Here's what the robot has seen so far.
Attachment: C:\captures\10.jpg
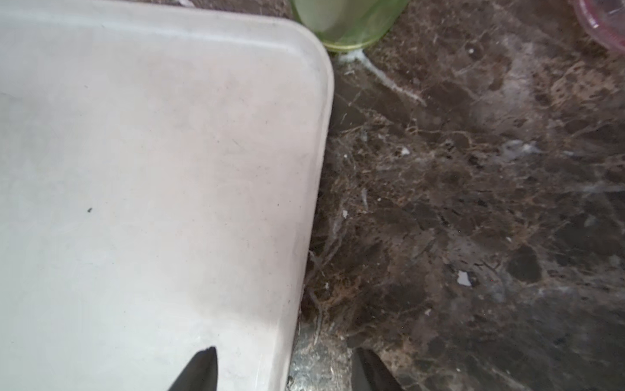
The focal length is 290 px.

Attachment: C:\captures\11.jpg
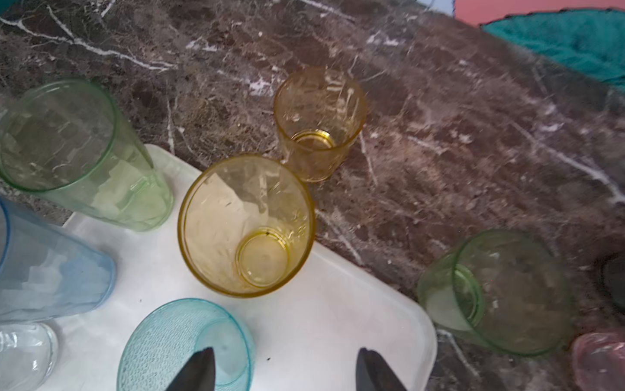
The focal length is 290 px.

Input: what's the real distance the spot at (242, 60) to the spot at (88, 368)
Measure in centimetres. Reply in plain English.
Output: Estimated: 37.3cm.
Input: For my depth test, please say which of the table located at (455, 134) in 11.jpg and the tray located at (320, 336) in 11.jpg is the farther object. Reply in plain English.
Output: The table, I'd say.
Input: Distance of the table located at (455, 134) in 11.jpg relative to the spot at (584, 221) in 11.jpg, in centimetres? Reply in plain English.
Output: Roughly 15.8cm in a straight line.
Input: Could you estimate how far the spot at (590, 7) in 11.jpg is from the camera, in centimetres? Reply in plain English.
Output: Maybe 38.7cm.
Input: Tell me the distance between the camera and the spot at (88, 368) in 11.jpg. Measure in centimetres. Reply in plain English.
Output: That's 25.3cm.
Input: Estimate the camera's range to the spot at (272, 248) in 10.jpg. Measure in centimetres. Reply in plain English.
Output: Looks like 15.6cm.
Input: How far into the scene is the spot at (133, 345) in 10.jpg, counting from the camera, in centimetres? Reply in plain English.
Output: About 15.2cm.
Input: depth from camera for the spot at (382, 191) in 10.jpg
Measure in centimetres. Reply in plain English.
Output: Close to 16.2cm.
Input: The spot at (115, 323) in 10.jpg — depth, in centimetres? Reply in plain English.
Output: About 15.3cm.
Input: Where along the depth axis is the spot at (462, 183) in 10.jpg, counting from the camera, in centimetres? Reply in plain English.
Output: Maybe 16.3cm.
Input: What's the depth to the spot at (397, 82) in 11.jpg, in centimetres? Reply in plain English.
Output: The spot at (397, 82) in 11.jpg sits about 39.9cm away.
